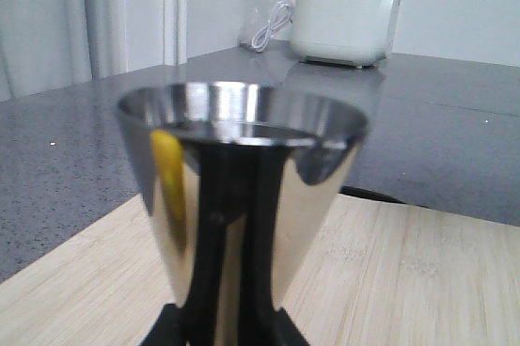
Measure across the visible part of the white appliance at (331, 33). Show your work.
True size ≈ 20.3 cm
Edge pixels: (292, 33), (393, 33)
Size in the image = 393 - 292 = 101 px
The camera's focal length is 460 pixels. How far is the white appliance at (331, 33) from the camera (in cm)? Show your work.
Depth = focal length · true size / size in the image = 460 · 20.3 / 101 = 92.5 cm
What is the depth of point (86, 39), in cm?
70.7
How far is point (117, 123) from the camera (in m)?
0.54
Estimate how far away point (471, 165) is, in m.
0.48
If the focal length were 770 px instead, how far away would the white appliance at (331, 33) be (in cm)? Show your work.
Depth = focal length · true size / size in the image = 770 · 20.3 / 101 = 154.8 cm
